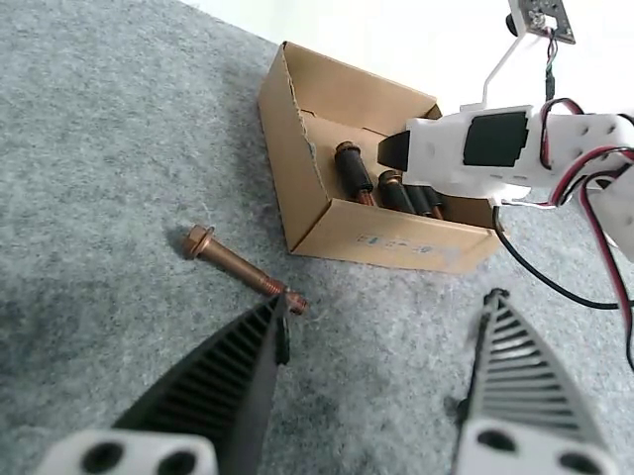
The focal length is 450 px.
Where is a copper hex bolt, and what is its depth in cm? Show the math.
Location: (201, 242)
Opposite edges: (187, 236), (298, 293)
Size in the image = √((298 - 187)² + (293 - 236)²) = 125 px
Physical size ≈ 6.8 cm
Distance from the camera = focal length × physical size / size in the image = 450 × 6.8 / 125 = 24.5 cm
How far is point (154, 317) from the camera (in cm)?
20.8
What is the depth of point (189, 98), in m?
0.31
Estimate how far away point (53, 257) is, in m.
0.20
